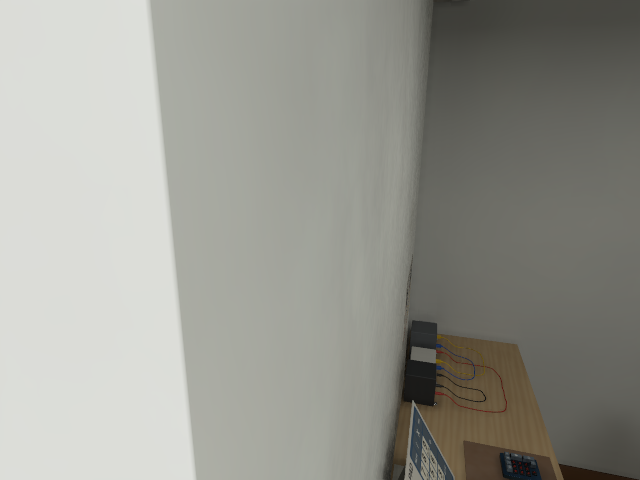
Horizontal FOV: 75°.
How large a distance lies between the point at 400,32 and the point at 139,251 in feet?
2.046

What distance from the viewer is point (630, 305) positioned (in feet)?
6.422

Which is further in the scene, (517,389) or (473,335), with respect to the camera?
(473,335)

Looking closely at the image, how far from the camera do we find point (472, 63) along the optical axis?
1.855 meters

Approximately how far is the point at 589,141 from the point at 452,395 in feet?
4.115

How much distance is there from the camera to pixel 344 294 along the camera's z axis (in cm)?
36.2

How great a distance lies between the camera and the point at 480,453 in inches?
56.23

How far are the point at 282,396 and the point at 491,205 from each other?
1.989 metres

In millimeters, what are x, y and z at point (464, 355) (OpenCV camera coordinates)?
(707, 565, 2028)

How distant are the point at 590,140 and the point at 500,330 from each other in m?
0.999

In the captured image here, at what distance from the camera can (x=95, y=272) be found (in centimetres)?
11.2

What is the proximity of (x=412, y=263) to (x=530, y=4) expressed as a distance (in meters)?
1.222

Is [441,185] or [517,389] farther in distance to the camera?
[441,185]

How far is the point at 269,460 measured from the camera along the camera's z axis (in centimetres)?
20.5

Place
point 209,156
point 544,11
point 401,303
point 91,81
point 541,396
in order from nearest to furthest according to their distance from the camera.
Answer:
1. point 91,81
2. point 209,156
3. point 401,303
4. point 544,11
5. point 541,396

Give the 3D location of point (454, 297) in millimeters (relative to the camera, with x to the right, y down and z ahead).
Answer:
(705, 301, 2173)

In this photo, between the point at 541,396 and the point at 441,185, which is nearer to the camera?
the point at 441,185

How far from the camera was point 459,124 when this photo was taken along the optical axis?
193.8cm

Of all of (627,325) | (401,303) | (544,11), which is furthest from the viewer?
(627,325)

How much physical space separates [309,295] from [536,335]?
221.6 centimetres

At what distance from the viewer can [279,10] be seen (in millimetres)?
169

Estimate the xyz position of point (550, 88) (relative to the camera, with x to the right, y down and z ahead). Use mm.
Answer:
(1002, -659, 1802)

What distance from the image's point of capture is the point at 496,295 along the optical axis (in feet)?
6.930
